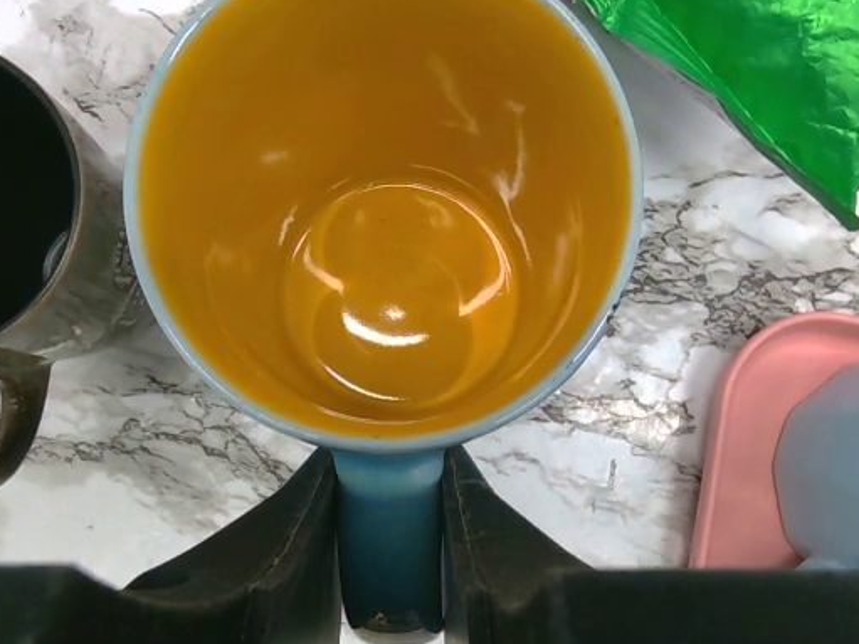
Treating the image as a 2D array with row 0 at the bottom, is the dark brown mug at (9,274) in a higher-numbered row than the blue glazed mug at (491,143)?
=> No.
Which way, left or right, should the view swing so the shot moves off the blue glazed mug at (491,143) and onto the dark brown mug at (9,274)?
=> Left.
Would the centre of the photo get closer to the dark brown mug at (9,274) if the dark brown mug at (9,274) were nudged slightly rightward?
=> Yes.
